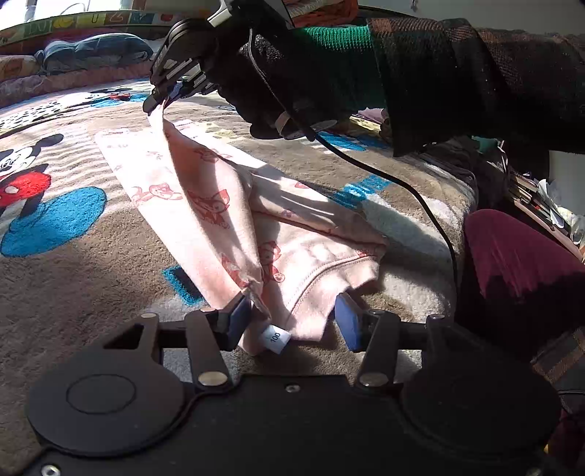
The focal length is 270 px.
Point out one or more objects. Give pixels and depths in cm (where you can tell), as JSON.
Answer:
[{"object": "white size tag", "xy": [276, 339], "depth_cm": 13.7}, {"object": "dark red cushion", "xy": [519, 253]}, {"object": "black cable", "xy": [421, 198]}]

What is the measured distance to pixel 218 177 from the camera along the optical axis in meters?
0.22

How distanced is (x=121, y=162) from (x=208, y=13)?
1874 millimetres

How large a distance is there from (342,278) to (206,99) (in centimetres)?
62.4

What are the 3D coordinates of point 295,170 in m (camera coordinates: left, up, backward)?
(-0.002, 0.081, -0.337)

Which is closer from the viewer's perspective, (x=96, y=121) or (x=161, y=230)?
(x=161, y=230)

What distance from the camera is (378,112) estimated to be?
0.81m

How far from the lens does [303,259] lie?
19.4cm

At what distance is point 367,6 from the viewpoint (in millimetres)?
998

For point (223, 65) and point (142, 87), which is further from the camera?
point (142, 87)

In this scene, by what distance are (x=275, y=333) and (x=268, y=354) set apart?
0.01 m

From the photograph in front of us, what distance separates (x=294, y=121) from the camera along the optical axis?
0.614ft

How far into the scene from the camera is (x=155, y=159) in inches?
10.73

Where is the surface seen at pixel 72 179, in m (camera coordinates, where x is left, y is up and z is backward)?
(0.229, 0.057, -0.208)

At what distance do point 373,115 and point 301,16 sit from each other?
52.3 centimetres

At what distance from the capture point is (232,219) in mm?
196

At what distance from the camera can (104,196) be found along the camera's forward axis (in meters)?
0.20

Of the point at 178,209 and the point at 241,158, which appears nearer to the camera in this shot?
the point at 178,209
